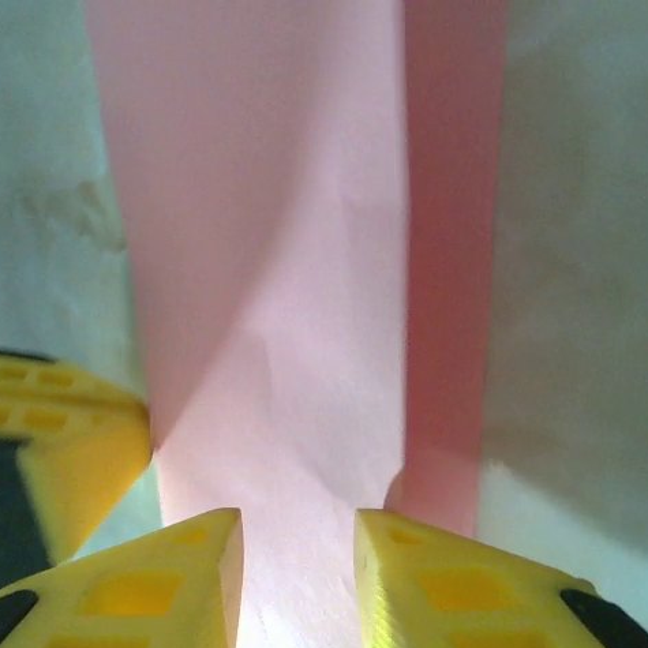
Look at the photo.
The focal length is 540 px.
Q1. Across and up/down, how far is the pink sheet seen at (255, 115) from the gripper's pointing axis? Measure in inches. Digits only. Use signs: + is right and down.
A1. (-0.4, -2.5)

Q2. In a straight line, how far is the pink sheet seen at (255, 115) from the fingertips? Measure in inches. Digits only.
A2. 3.3

